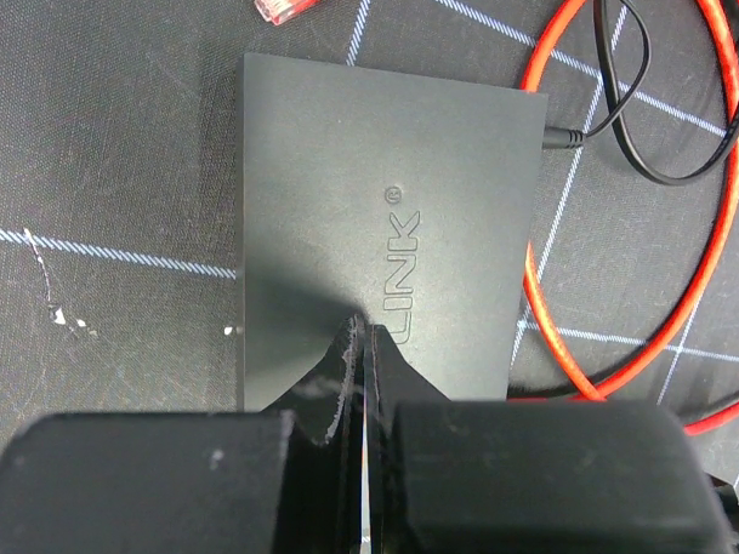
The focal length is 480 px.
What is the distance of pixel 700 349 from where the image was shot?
0.845ft

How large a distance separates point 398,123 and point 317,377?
0.264 ft

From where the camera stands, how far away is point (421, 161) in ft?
0.479

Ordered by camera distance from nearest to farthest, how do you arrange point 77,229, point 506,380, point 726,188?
point 77,229 < point 506,380 < point 726,188

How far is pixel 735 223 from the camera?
0.242 m

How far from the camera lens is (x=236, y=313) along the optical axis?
0.530 ft

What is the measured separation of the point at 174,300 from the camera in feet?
0.513

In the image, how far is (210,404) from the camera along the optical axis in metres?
0.170

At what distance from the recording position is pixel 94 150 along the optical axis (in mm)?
138

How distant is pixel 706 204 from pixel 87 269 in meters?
0.269

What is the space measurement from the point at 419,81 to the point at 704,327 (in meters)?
0.219

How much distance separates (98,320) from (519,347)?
166mm

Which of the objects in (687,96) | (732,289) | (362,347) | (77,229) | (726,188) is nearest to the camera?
(362,347)

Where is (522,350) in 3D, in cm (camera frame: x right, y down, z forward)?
(6.9, 3.3, 21.3)

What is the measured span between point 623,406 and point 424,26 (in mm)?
159

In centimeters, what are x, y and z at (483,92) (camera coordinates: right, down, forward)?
(3.6, -5.8, 14.8)

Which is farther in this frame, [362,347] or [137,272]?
[137,272]

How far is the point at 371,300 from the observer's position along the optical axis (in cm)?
15.2

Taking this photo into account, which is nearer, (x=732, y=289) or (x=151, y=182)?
(x=151, y=182)

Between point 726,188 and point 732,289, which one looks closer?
point 726,188

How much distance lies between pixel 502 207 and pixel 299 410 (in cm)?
10.8

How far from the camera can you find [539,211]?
19.7cm

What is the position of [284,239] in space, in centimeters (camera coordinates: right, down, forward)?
(-2.4, -1.1, 13.7)
